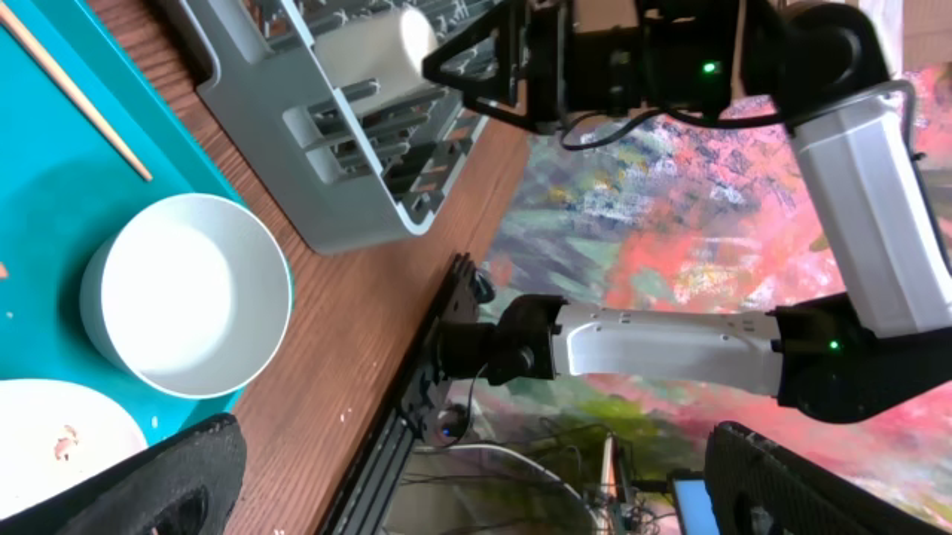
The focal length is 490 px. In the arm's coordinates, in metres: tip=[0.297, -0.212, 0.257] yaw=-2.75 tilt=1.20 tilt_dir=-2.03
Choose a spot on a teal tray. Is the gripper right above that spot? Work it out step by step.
Teal tray: pixel (75, 192)
Where the gripper would land: left of the image
Gap right in the image: about 0.031 m
Gap up in the image: about 0.107 m
Image right, in the arm's axes = (cos(yaw), sin(yaw)) = (cos(-2.75), sin(-2.75)) = (-0.924, -0.382)
Image up, in the arm's axes = (-sin(yaw), cos(yaw)) = (0.382, -0.924)
Move = gap right * image right + gap up * image up = 0.031 * (-0.924, -0.382) + 0.107 * (0.382, -0.924) = (0.012, -0.111) m
New position = tip + move = (0.297, -0.212) + (0.012, -0.111) = (0.309, -0.323) m
Length of the move = sqrt(0.012^2 + (-0.111)^2) = 0.112 m
Lined up (within 0.02 m)? 0.112 >= 0.02, so no
